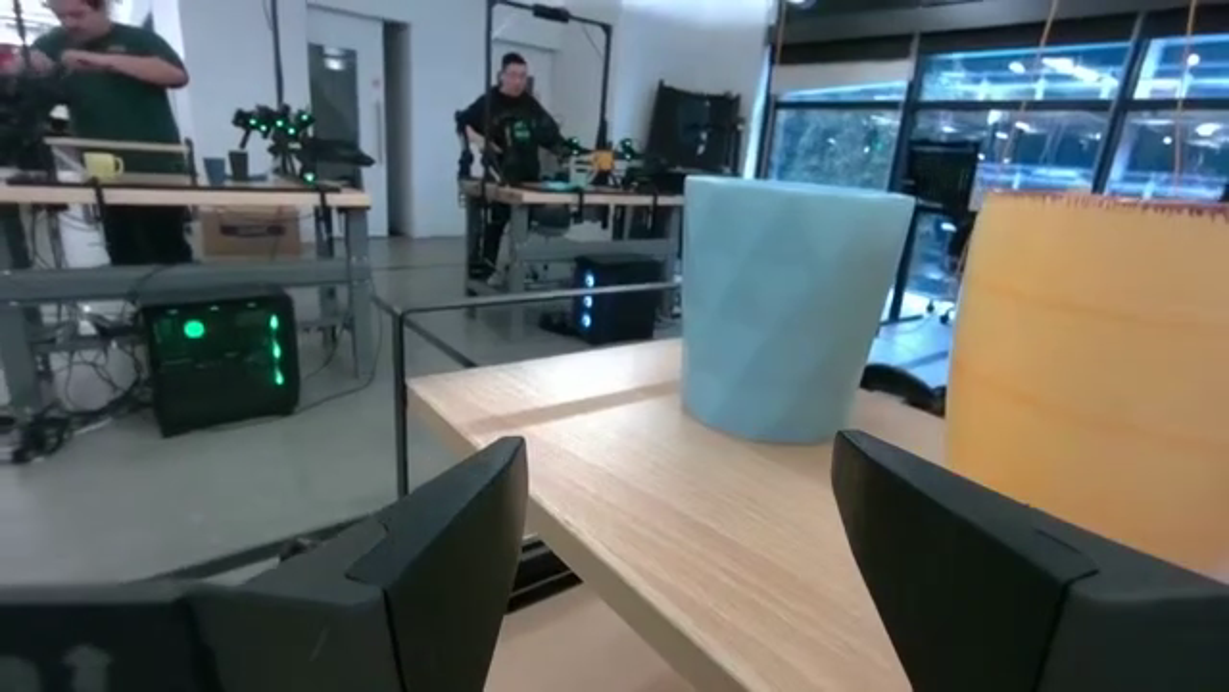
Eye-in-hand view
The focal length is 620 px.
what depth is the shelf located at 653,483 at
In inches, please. 8.4 in
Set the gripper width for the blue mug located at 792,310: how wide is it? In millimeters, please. 77 mm
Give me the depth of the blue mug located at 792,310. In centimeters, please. 22.7 cm
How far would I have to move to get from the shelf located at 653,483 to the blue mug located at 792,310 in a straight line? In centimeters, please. 8.0 cm
